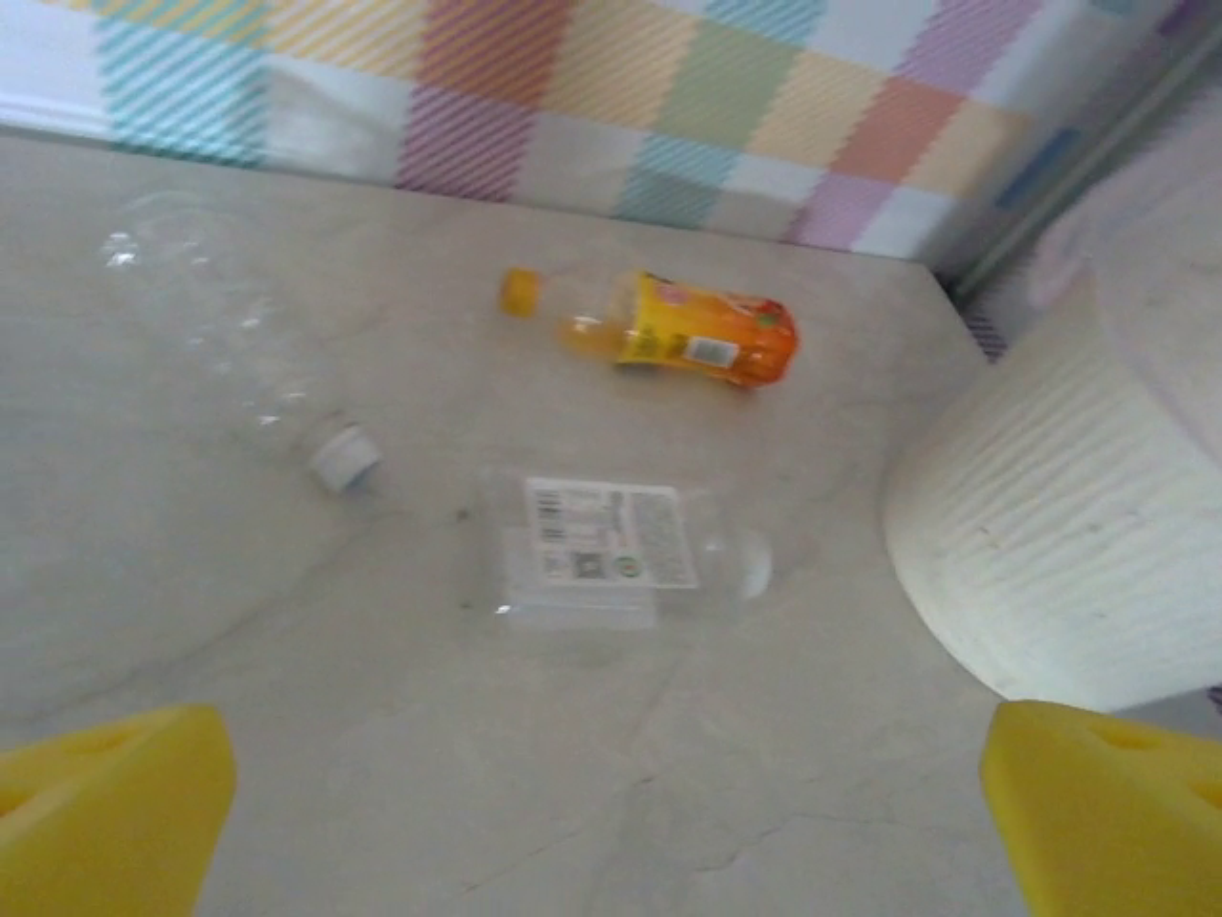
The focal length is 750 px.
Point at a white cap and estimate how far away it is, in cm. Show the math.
Location: (350, 453)
Endpoints: (319, 478), (370, 437)
Span in the image = sqrt((370 - 319)^2 + (478 - 437)^2) = 65 px
Physical span ≈ 3.2 cm
Depth = focal length * physical span / span in the image = 750 * 3.2 / 65 = 36.9 cm
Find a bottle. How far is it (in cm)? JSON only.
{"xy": [188, 285], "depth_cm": 42.3}
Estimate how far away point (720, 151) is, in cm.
59.3
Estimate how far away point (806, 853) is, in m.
0.37
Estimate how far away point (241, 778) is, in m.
0.30
